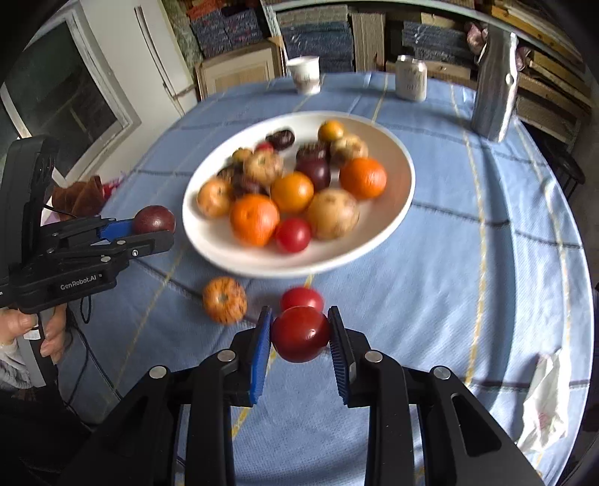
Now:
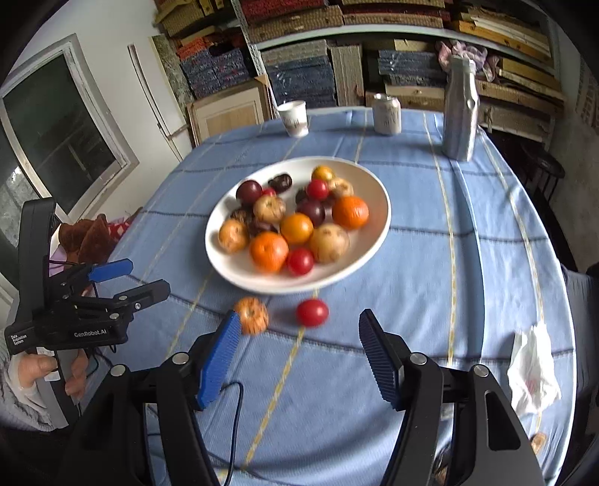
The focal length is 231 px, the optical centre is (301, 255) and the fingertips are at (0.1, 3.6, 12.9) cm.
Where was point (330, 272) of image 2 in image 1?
[330, 253]
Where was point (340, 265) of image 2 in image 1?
[345, 244]
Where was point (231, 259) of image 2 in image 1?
[210, 227]
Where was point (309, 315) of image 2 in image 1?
[298, 308]
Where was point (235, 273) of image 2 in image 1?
[211, 244]
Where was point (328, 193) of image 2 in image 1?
[336, 151]
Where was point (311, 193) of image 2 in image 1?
[315, 151]
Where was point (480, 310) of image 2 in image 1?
[510, 322]
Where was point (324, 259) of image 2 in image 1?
[325, 234]
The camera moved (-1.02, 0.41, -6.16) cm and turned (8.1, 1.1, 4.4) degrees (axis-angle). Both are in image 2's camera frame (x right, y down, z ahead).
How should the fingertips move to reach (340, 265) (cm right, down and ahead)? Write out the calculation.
Match in image 1: (345, 244)
Lens distortion: small
Corrected for the turn = (345, 244) rotated by (-8.1, -1.1, -4.4) degrees = (341, 273)
Disparity in y = 273 - 265 = 8 px, too small to triangulate
Estimated depth ≈ 25.7 cm
Right of the camera ≈ 4.5 cm
Down from the camera ≈ 1.1 cm
From the fingertips = (right, down, depth) - fingertips = (4.5, 1.1, 25.7) - (0.1, 3.6, 12.9) = (4.4, -2.5, 12.8) cm
Would closing now pinch that exact spot? no
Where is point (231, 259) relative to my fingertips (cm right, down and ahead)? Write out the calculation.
Match in image 1: (210, 227)
Lens distortion: too large to triangulate
Estimated depth ≈ 30.1 cm
Right of the camera ≈ -9.4 cm
Down from the camera ≈ 0.6 cm
From the fingertips = (right, down, depth) - fingertips = (-9.4, 0.6, 30.1) - (0.1, 3.6, 12.9) = (-9.5, -3.0, 17.2) cm
Would closing now pinch that exact spot? no
